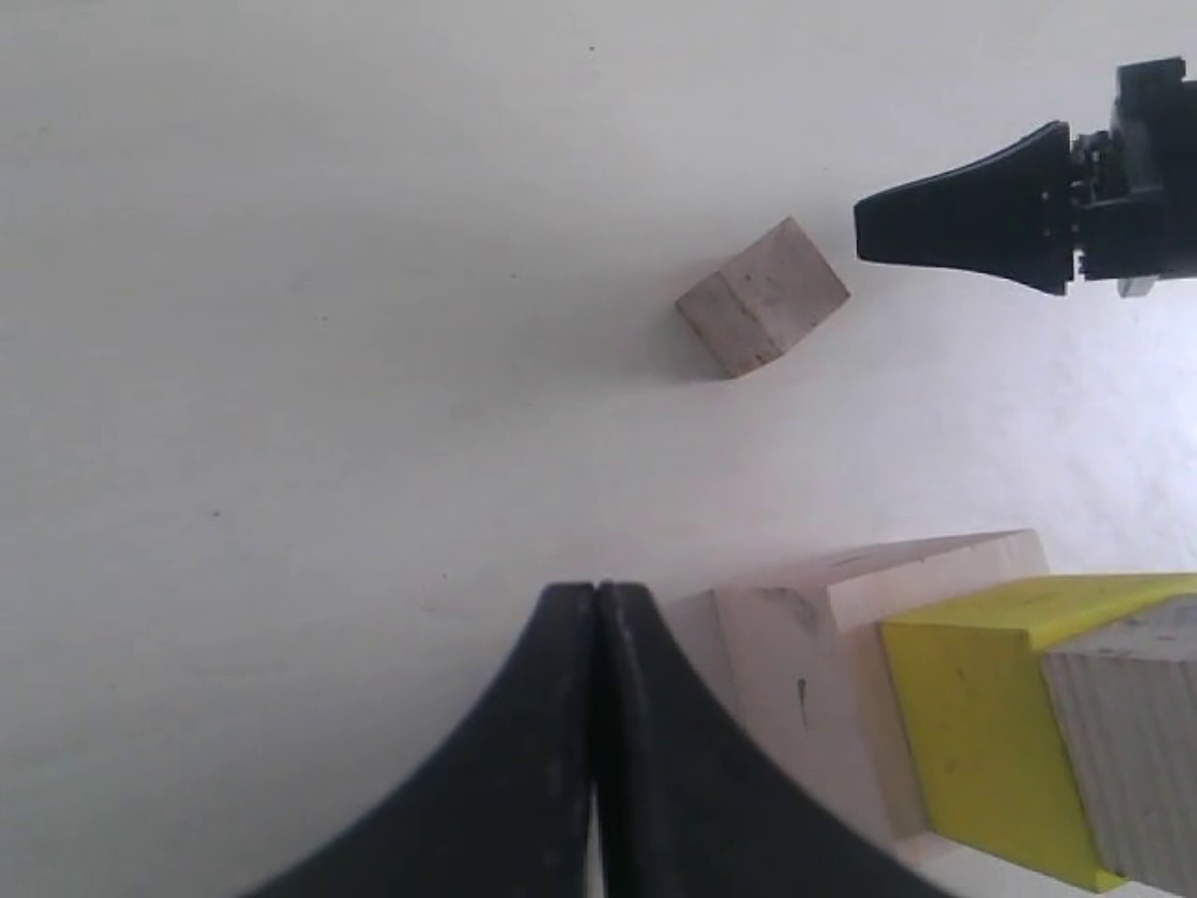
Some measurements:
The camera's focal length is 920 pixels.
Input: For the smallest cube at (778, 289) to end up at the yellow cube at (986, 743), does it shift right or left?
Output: right
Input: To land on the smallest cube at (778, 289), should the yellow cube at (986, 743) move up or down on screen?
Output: up
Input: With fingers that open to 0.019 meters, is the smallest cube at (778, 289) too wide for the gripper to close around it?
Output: Yes
